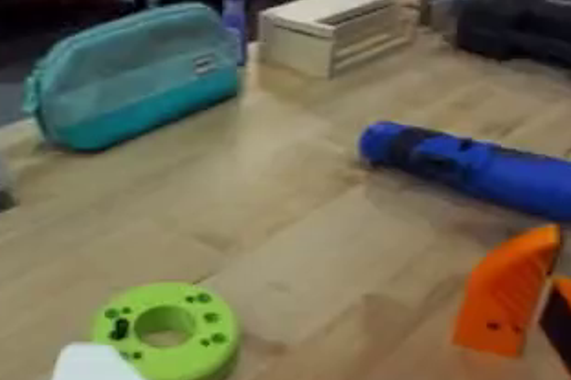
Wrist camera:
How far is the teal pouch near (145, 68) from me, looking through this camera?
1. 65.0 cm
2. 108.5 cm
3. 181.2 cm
1
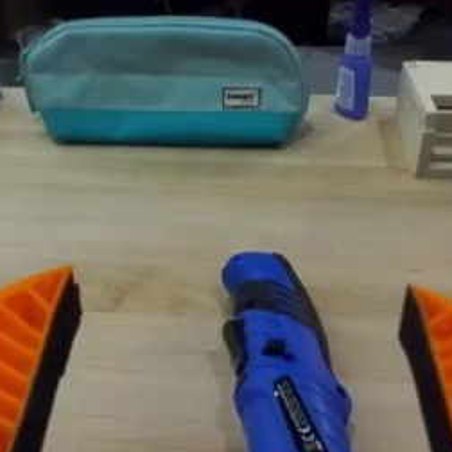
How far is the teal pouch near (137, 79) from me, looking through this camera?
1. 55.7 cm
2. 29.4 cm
1
